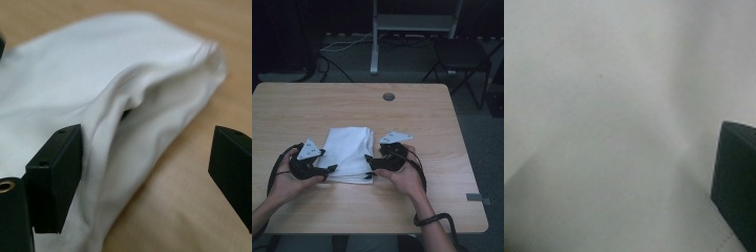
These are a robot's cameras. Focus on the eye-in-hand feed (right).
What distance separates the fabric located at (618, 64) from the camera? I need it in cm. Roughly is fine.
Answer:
About 12 centimetres.
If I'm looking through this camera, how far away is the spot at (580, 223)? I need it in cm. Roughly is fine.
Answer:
About 9 centimetres.
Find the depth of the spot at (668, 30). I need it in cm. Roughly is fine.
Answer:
About 14 centimetres.
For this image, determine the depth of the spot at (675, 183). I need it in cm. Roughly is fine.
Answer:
About 10 centimetres.
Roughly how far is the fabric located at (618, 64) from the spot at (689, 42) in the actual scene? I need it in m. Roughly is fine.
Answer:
About 0.03 metres.
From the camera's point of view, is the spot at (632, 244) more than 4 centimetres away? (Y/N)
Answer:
Y.
